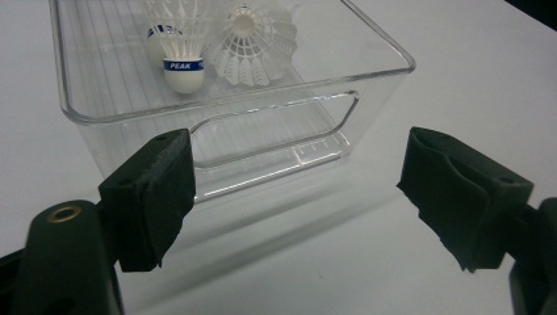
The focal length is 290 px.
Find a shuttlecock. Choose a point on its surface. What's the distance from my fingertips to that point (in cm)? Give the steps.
Where the fingertips would meet: at (291, 145), depth ≈ 10.8 cm
Shuttlecock: at (254, 46), depth ≈ 24.0 cm
Ahead = object depth − fingertip depth = 24.0 − 10.8 = 13.2 cm
Right of the fingertips ≈ -2.5 cm
Down from the fingertips ≈ -8.9 cm
Total distance = √(ahead² + right² + down²) = √(13.2² + (-2.5)² + (-8.9)²) = 16.1 cm
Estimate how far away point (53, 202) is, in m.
0.143
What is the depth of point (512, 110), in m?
0.299
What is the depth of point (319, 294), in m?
0.143
